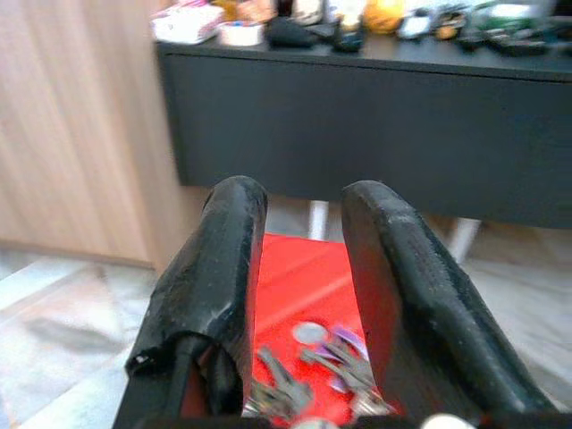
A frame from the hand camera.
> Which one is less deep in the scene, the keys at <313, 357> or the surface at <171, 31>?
I'd say the keys at <313, 357>.
